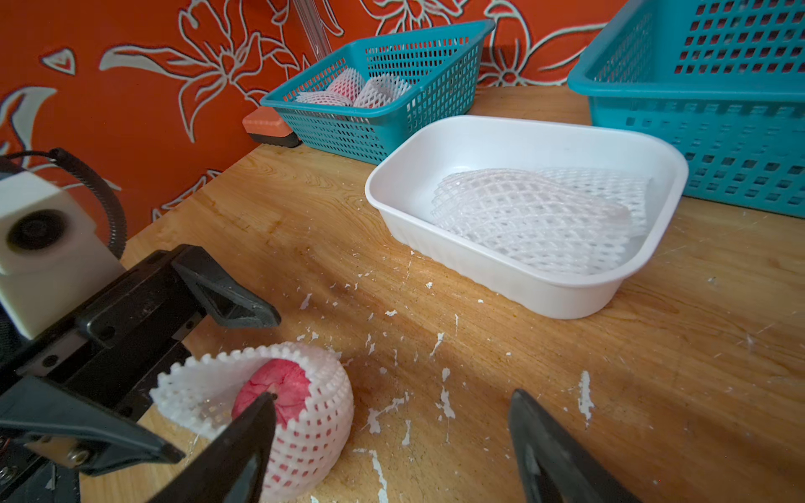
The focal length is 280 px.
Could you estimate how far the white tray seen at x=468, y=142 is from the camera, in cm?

35.5 cm.

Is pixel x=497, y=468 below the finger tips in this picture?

Yes.

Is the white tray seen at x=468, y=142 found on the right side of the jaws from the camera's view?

Yes.

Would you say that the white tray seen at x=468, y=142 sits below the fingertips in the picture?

No.

